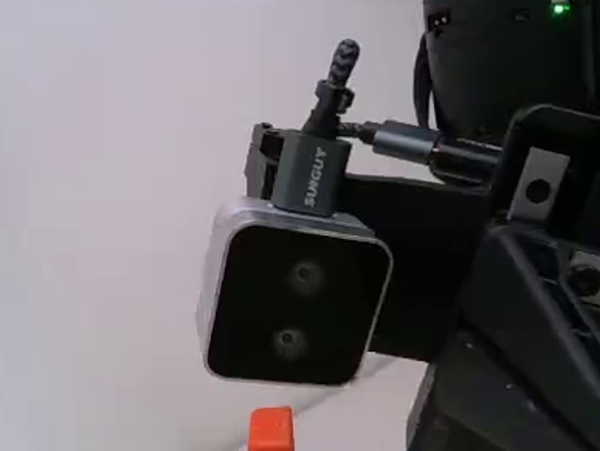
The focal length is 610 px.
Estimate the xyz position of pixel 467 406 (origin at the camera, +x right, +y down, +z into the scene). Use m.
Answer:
(0.037, 0.040, 0.132)

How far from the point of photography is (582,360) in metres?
0.103

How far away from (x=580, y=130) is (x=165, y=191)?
30.54 inches

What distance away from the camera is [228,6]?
830mm

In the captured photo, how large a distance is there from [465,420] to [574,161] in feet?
0.219

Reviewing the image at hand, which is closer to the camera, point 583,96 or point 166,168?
point 583,96

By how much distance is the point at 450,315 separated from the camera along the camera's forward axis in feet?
0.543

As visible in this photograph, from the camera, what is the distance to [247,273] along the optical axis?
0.140 m

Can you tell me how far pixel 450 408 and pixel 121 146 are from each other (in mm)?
784

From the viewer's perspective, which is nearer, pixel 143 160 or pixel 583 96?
pixel 583 96

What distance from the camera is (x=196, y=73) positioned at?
0.845m

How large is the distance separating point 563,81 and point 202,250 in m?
0.737

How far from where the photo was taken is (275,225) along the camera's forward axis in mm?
139

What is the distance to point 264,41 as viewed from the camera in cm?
84.6

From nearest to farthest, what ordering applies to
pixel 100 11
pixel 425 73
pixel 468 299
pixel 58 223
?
pixel 468 299, pixel 425 73, pixel 100 11, pixel 58 223

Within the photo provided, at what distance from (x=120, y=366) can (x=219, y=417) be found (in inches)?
7.19

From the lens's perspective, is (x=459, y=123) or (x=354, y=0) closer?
(x=459, y=123)

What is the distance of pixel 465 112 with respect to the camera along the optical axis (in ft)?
0.722

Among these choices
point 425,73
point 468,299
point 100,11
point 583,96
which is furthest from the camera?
point 100,11

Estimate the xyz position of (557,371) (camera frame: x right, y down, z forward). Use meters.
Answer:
(0.046, 0.026, 0.107)

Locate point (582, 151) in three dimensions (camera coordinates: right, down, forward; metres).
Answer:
(0.067, -0.017, 0.146)

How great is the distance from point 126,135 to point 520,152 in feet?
2.518

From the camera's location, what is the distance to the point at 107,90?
0.835 meters
